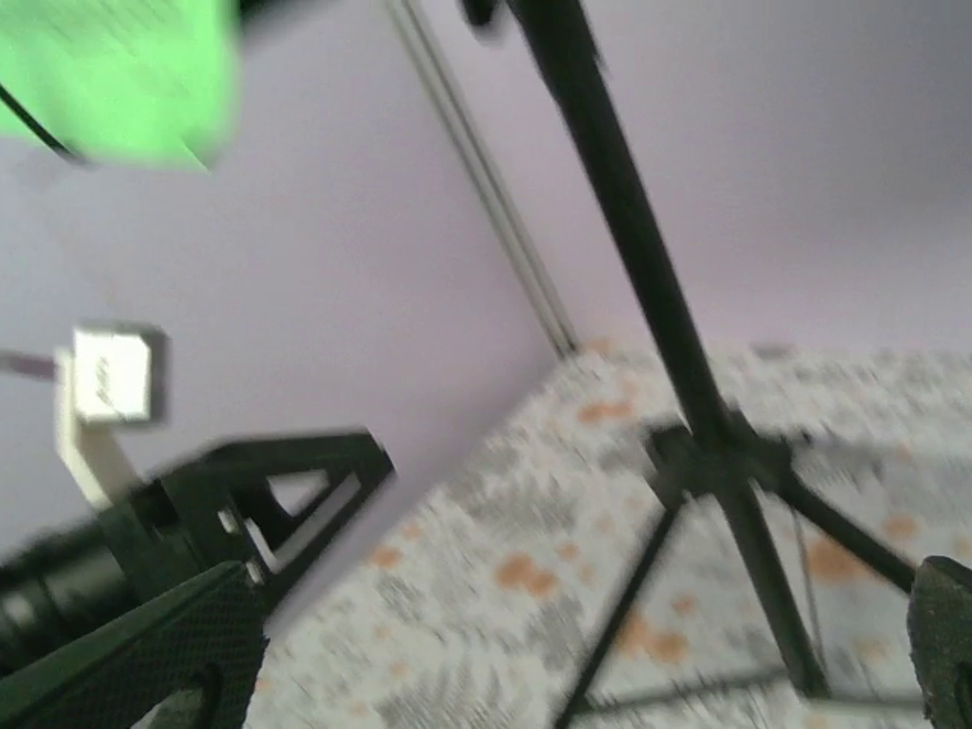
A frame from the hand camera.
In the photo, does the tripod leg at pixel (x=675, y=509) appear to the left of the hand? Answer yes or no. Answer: no
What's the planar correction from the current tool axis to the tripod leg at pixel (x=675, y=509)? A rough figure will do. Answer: right 38 mm and down 115 mm
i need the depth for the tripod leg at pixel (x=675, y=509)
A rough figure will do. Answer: about 300 mm
